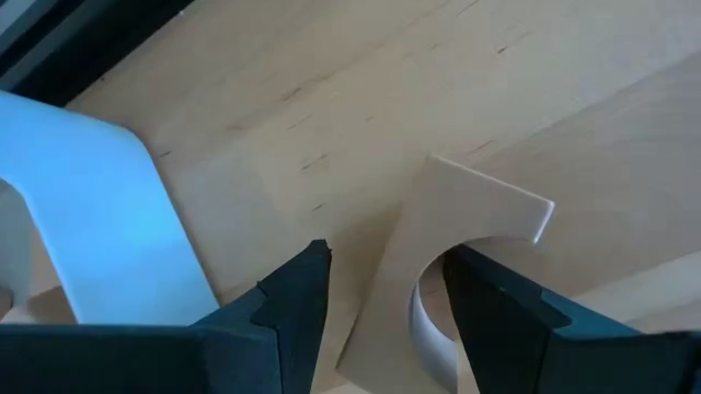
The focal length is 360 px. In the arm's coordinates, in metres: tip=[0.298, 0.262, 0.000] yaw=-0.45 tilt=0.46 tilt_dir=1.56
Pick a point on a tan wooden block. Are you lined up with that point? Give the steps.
Tan wooden block: pixel (414, 243)
Spot straight below the gripper: (386, 263)
Error right in the picture: about 0.009 m
Error up in the picture: about 0.007 m
Picture right, in the arm's axes = (cos(yaw), sin(yaw)) = (cos(-0.45), sin(-0.45)) = (0.900, -0.435)
Picture up, in the arm's axes = (-sin(yaw), cos(yaw)) = (0.435, 0.900)
Move = error right * picture right + error up * picture up = 0.009 * (0.900, -0.435) + 0.007 * (0.435, 0.900) = (0.011, 0.002) m
Target = tip + move = (0.298, 0.262) + (0.011, 0.002) = (0.309, 0.264) m
Distance to move = sqrt(0.011^2 + 0.002^2) = 0.011 m
Lined up (within 0.02 m)? 0.011 < 0.02, so yes
